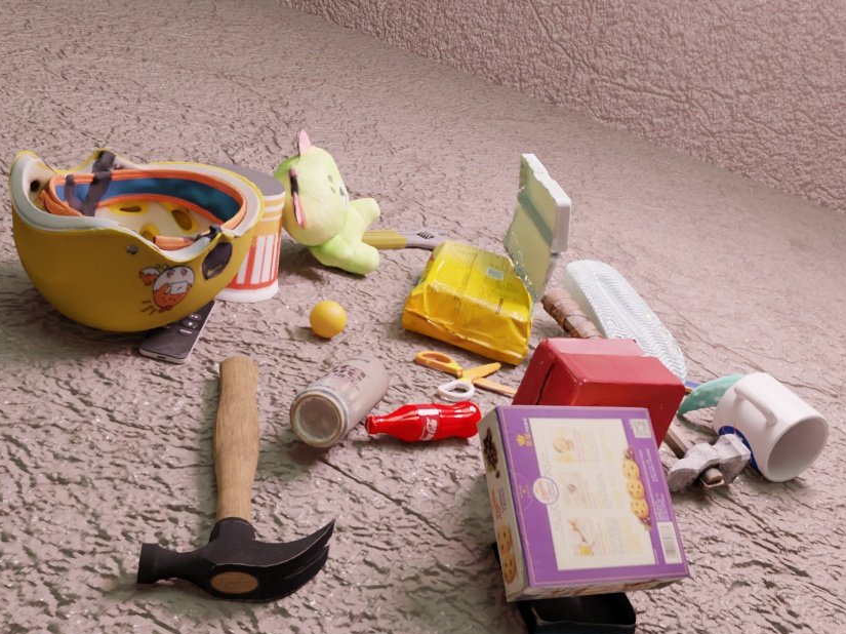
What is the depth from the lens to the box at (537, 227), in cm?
117.4
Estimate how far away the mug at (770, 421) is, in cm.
105.7
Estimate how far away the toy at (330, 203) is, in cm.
117.1
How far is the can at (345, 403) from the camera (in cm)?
85.7
